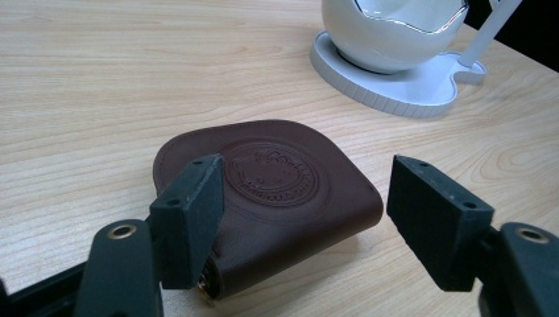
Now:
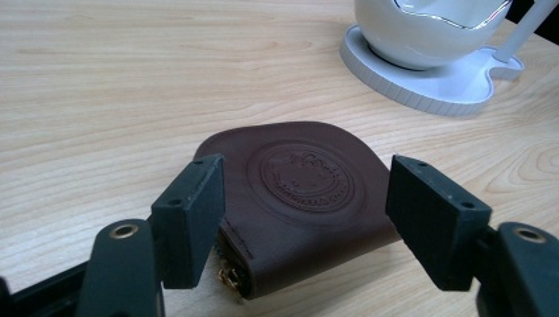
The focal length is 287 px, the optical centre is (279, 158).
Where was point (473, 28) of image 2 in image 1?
[434, 32]
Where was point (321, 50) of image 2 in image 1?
[290, 55]
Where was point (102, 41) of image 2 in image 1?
[60, 44]
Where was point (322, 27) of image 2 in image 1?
[293, 32]
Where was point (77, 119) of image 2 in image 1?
[25, 123]
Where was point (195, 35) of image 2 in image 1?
[162, 38]
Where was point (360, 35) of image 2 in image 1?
[329, 40]
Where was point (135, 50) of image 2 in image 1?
[96, 54]
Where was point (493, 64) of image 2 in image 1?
[458, 68]
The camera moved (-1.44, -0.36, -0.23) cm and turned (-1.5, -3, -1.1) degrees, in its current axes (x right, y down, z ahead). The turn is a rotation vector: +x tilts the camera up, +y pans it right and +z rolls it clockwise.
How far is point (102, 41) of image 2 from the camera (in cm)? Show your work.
Same point in image 1: (60, 44)
Lens distortion: small
With the camera's turn undone = (60, 44) rotated by (1.5, 3, 1.1) degrees = (83, 36)
Parallax in x = 83 - 102 = -19 px
Pixels from centre = 83 - 279 = -196 px
Depth = (focal length * move right - pixels from centre * move ahead) / parallax = (287 * (-1.44) - (-196) * (-0.23)) / (-19) = (-413.28 - 45.08) / (-19) = -458.36 / (-19) = 24.1 cm
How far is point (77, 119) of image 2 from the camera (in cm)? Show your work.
Same point in image 1: (25, 123)
Lens distortion: small
With the camera's turn undone = (25, 123) rotated by (1.5, 3, 1.1) degrees = (51, 112)
Parallax in x = 51 - 77 = -26 px
Pixels from centre = 51 - 279 = -228 px
Depth = (focal length * move right - pixels from centre * move ahead) / parallax = (287 * (-1.44) - (-228) * (-0.23)) / (-26) = (-413.28 - 52.44) / (-26) = -465.72 / (-26) = 17.9 cm
